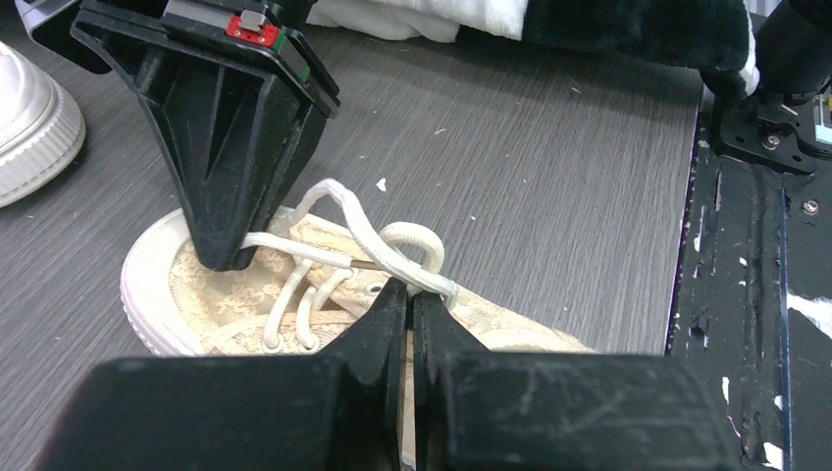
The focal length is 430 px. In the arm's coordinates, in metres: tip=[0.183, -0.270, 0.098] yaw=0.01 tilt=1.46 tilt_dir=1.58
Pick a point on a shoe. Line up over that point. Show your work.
Shoe: at (41, 120)
Where the gripper would land: (408, 288)
Error right in the image ≈ -0.208 m
Error up in the image ≈ 0.119 m
Image right, in the arm's axes = (cos(yaw), sin(yaw)) = (cos(0.01), sin(0.01)) = (1.000, 0.010)
Image up, in the arm's axes = (-sin(yaw), cos(yaw)) = (-0.010, 1.000)
Move = error right · image right + error up · image up = -0.208 · (1.000, 0.010) + 0.119 · (-0.010, 1.000) = (-0.209, 0.117) m
Target = tip + move = (0.183, -0.270) + (-0.209, 0.117) = (-0.026, -0.153) m
Length of the move = √((-0.209)² + 0.117²) = 0.240 m
Lined up before the move (within 0.02 m)? 0.240 ≥ 0.02, so no
